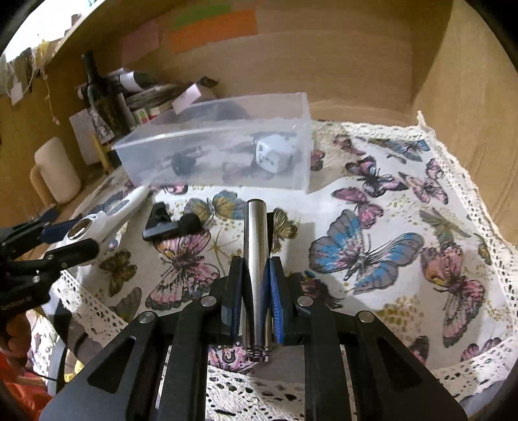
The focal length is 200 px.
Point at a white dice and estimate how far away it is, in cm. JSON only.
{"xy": [275, 155], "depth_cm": 18.5}
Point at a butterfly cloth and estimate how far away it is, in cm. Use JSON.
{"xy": [372, 226], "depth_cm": 15.6}
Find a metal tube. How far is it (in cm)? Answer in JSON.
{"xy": [255, 259], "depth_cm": 11.4}
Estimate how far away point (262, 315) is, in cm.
9.5
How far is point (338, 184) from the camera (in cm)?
20.4
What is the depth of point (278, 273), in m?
0.100
